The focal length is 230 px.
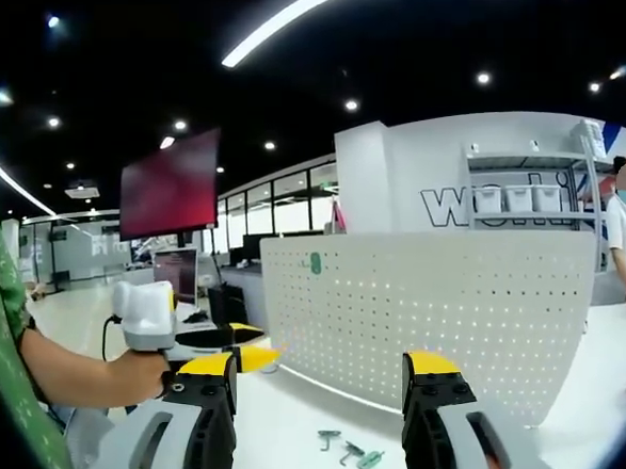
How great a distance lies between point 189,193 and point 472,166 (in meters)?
2.42

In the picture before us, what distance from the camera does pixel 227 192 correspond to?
20.591 ft

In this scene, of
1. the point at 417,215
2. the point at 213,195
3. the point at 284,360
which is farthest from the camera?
the point at 417,215

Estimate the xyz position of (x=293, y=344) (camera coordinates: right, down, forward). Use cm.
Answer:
(-5.0, 27.9, 52.2)

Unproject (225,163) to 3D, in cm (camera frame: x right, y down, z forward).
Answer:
(-206.8, -170.6, 489.3)

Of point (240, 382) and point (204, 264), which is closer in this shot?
point (240, 382)

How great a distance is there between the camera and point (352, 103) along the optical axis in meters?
2.27

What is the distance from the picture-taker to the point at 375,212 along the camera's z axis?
262.9cm

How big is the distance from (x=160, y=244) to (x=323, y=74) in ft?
14.69

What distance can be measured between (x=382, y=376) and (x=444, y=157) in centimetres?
269.1

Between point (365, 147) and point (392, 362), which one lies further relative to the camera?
point (365, 147)

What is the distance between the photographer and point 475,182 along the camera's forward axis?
204.0cm

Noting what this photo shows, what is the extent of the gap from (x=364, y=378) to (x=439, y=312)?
22.0cm

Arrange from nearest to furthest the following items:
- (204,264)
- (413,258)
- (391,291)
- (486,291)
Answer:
(486,291) → (413,258) → (391,291) → (204,264)

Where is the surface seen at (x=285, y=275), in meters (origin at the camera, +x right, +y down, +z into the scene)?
(-0.066, 0.097, 0.525)

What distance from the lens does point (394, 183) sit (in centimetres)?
265.8

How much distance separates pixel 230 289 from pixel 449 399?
276.2cm

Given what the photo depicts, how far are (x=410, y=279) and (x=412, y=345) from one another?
0.12m

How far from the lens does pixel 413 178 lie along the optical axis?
8.379 feet

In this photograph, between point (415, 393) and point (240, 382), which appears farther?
point (240, 382)

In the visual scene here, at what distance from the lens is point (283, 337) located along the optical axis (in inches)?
21.63

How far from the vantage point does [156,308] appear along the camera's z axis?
0.18m

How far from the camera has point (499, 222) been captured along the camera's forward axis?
6.133 ft
